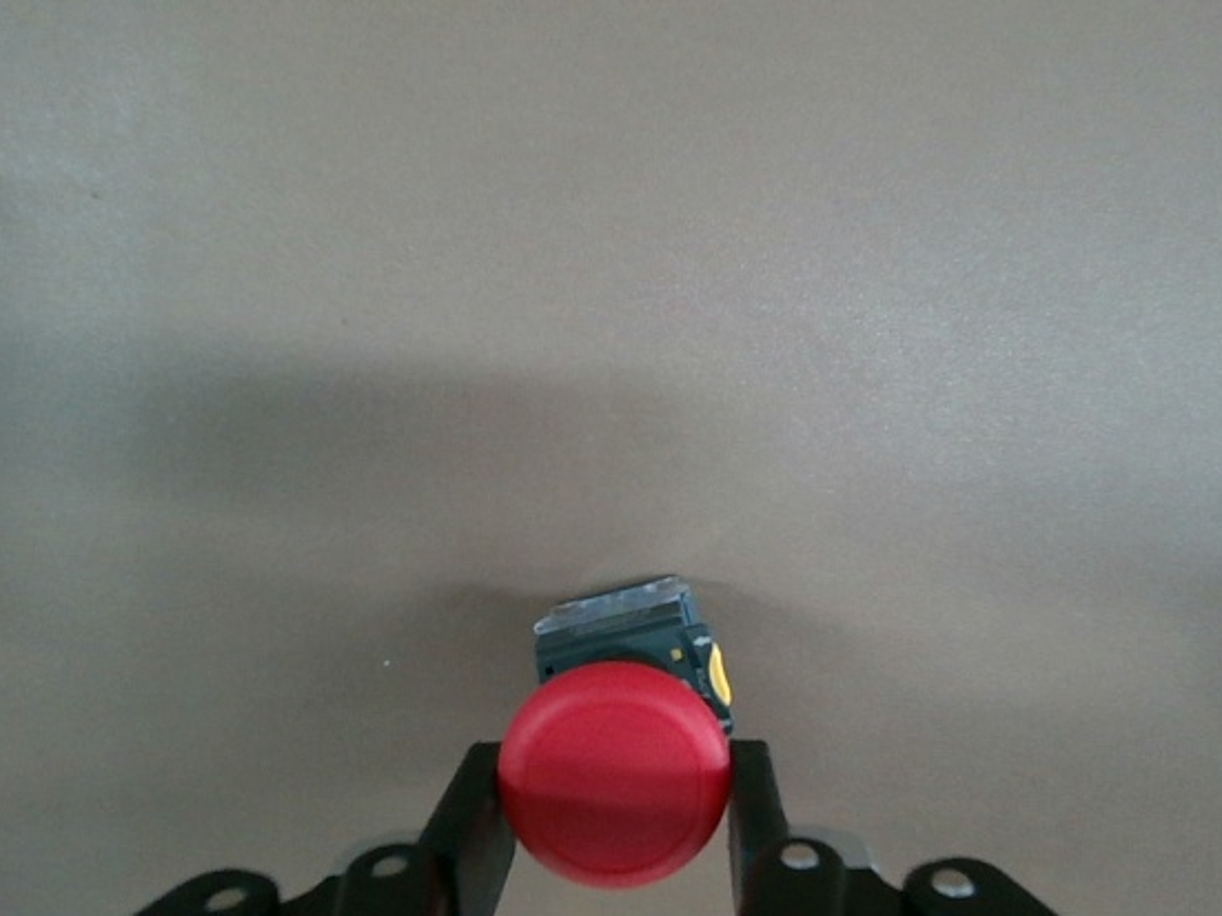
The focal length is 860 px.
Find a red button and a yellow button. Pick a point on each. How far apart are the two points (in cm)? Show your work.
Red button: at (615, 757), depth ≈ 14.0 cm
Yellow button: at (715, 666), depth ≈ 18.2 cm
Gap in the image plane ≈ 1.9 cm
Depth gap = 18.2 - 14.0 = 4.2 cm
Straight-line distance = √(gap in the image plane² + depth gap²) = √(1.9² + 4.2²) = 4.6 cm
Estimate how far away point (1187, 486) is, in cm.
21.8
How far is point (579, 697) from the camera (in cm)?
14.0
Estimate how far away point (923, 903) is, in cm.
10.5
